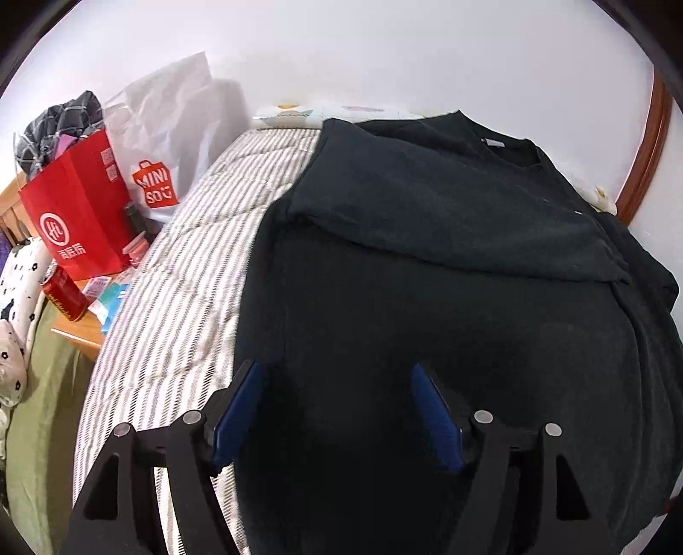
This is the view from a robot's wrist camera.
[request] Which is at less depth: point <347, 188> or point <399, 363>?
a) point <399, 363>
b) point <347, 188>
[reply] a
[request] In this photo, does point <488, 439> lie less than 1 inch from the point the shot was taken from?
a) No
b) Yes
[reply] a
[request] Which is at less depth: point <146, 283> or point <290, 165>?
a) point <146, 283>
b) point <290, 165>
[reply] a
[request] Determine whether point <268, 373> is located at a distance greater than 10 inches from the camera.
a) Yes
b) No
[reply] b
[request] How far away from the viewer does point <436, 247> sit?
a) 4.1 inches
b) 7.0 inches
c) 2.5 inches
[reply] b
